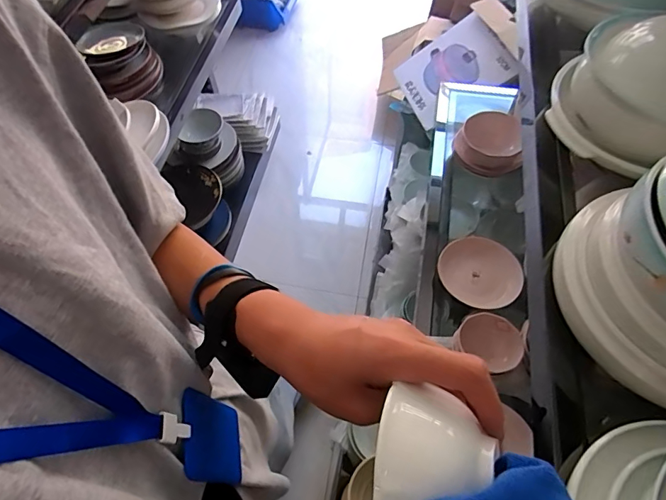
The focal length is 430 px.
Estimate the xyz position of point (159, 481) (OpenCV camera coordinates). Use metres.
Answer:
(-0.124, 0.165, 0.290)

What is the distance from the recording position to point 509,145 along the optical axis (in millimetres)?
1068

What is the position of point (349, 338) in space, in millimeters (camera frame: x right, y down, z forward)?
(10, 58, 277)

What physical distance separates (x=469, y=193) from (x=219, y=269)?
45.35 inches

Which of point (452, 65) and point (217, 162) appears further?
point (217, 162)

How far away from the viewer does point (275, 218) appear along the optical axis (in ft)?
7.54

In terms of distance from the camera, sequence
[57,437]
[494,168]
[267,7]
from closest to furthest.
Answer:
1. [57,437]
2. [494,168]
3. [267,7]

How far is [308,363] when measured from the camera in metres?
0.28

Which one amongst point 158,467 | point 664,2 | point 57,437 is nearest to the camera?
point 57,437

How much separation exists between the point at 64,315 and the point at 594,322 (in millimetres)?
532

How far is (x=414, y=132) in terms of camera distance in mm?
1569

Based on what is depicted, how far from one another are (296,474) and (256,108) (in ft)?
4.55

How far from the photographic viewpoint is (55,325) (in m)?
0.22

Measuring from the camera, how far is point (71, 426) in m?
0.22

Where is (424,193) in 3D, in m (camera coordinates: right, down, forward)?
(0.268, -0.166, 1.324)

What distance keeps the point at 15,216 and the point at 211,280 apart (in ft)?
0.56

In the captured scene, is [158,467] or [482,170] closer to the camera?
[158,467]

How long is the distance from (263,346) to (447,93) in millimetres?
1224

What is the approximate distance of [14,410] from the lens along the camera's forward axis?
19.6 centimetres

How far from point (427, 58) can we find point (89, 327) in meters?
1.55

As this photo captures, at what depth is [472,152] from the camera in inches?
42.78

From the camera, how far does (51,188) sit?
0.737ft

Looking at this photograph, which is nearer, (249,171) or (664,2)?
(664,2)
